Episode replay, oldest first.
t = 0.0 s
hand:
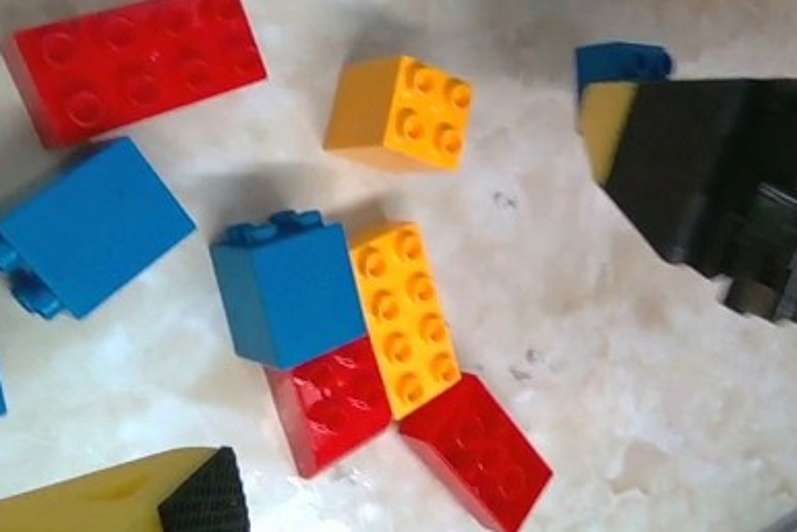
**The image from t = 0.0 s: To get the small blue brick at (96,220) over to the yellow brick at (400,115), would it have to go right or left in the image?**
right

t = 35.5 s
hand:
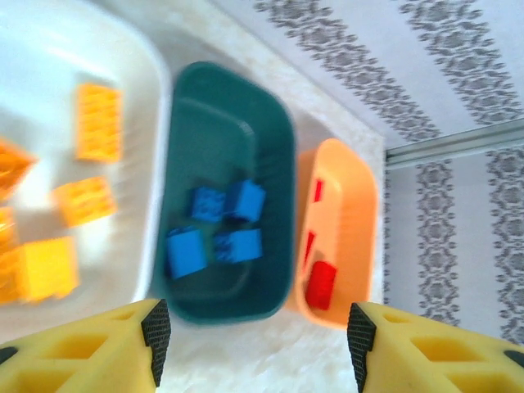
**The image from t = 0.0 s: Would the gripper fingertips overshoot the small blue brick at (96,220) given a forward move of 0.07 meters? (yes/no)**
no

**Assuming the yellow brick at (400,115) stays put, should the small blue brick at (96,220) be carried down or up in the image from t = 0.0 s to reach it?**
up

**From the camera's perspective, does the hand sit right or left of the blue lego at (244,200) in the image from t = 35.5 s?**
right

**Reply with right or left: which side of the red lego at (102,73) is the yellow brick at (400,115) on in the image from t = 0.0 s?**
right

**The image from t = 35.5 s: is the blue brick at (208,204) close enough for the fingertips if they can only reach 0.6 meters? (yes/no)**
yes

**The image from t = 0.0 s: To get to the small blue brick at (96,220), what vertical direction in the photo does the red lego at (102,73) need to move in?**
down

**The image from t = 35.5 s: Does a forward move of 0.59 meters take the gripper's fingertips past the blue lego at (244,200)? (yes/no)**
yes

